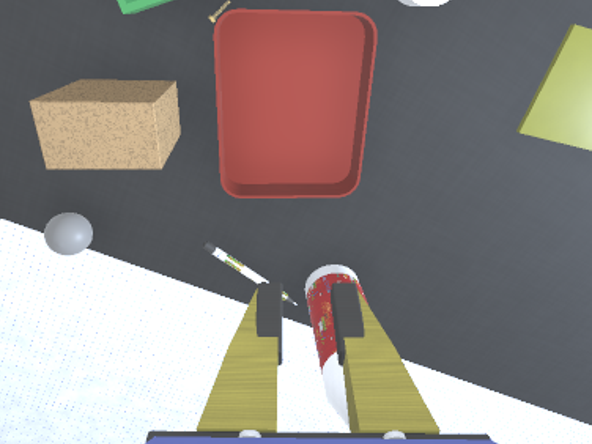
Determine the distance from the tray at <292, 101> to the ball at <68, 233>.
22.8 centimeters.

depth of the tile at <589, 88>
36.0 centimeters.

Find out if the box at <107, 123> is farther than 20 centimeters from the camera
Yes.

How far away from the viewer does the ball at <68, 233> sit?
34.0 centimeters.

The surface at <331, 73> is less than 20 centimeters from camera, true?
No.

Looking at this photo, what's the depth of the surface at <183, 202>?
37.6 centimeters.

